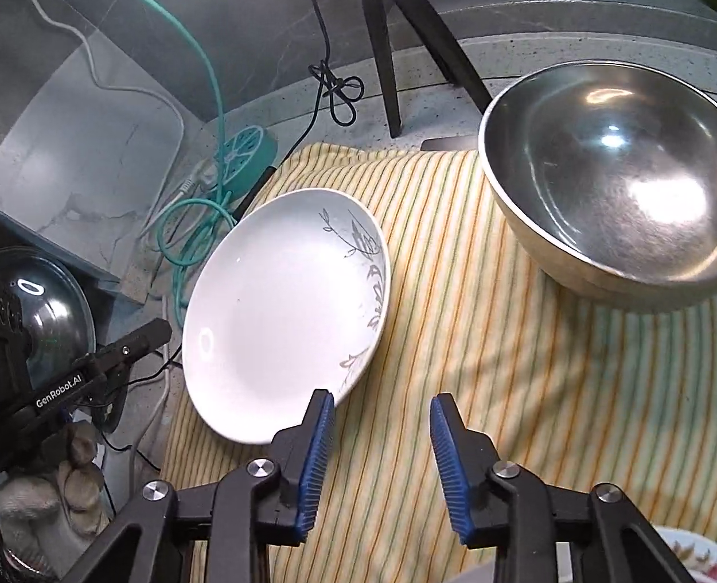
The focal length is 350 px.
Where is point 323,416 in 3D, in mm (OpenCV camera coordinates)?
(-11, 38, 103)

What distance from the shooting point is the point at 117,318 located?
48.2 cm

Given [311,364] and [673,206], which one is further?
[311,364]

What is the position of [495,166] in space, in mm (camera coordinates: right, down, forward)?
(57, -54, 136)

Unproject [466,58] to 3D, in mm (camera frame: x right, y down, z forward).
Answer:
(78, -177, 215)

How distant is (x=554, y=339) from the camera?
0.151 m

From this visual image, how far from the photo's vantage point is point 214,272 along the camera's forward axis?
0.880 ft

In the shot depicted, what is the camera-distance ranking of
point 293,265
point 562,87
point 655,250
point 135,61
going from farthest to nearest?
point 135,61, point 293,265, point 562,87, point 655,250

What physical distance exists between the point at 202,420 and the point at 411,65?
38.9 cm

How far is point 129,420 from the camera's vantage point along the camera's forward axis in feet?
1.180

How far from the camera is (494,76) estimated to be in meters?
0.290

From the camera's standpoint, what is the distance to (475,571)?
0.105m

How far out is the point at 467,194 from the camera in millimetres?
214

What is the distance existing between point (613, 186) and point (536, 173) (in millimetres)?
46

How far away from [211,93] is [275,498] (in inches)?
21.19

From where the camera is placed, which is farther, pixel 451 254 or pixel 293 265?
pixel 293 265

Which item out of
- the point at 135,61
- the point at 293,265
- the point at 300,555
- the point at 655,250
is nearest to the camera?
the point at 655,250

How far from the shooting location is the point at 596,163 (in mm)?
148

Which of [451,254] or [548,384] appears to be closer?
[548,384]

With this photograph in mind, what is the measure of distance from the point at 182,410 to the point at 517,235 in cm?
28.2

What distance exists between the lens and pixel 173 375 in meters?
0.339

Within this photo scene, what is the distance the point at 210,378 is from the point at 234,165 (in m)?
0.279

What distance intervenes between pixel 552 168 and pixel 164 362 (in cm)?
39.5
